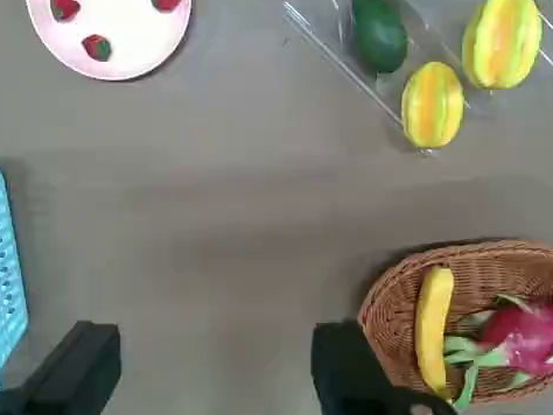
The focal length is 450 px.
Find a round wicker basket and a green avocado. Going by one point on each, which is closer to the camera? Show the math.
Round wicker basket: pixel (526, 269), depth ≈ 66.0 cm
Green avocado: pixel (380, 40), depth ≈ 51.1 cm
Depths: 51.1 < 66.0
Closer to the camera: green avocado
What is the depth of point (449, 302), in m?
0.677
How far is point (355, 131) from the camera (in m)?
0.618
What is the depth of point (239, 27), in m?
0.581
